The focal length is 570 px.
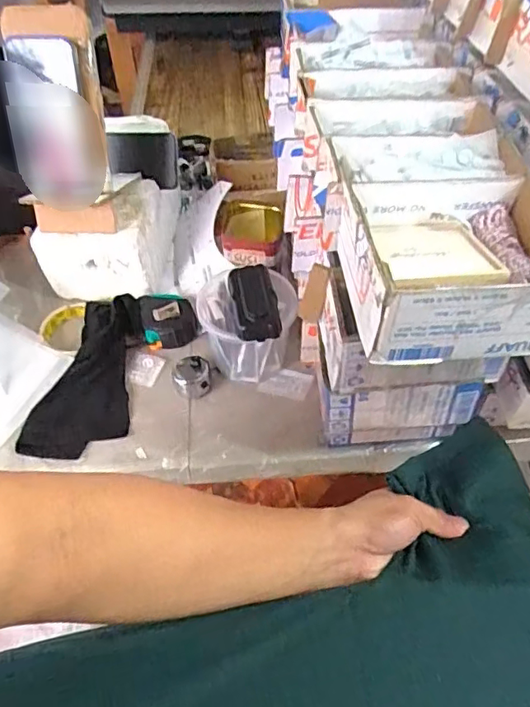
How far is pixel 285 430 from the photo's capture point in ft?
2.214

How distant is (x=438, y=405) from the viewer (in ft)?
1.793

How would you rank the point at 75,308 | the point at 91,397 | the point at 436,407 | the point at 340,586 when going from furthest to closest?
the point at 75,308 → the point at 91,397 → the point at 436,407 → the point at 340,586

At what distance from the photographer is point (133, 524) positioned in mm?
364

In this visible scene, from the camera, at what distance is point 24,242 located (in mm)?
913

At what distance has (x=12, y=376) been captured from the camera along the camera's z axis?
72.7cm

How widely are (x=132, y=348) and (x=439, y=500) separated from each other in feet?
1.441

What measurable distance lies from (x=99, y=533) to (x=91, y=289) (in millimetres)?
524

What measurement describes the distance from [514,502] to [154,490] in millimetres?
316

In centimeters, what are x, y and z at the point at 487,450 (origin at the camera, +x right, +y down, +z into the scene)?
(21.1, 9.2, 53.1)

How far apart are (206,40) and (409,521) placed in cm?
146.2

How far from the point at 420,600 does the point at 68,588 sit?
10.15 inches

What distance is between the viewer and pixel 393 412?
0.551 m

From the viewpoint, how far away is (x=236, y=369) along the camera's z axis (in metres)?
0.725

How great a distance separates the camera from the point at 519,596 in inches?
17.21

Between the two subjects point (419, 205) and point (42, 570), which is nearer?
point (42, 570)

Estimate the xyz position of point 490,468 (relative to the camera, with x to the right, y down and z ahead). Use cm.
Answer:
(20.9, 10.6, 52.0)

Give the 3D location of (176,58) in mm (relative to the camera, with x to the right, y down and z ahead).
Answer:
(-247, -829, 1598)

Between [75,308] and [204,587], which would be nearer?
[204,587]

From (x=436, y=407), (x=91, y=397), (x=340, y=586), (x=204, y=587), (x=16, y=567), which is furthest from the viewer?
(x=91, y=397)

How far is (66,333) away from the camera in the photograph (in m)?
0.813

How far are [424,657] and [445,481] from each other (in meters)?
0.158

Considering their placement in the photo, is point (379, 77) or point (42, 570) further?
point (379, 77)
